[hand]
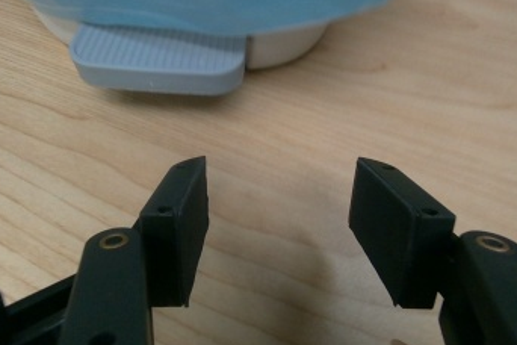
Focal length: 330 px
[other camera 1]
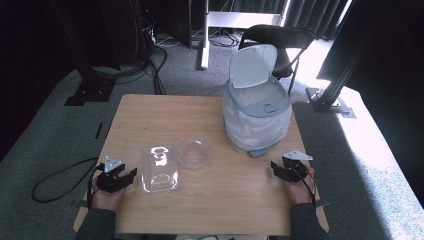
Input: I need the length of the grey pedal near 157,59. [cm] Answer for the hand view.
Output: 6.3 centimetres.
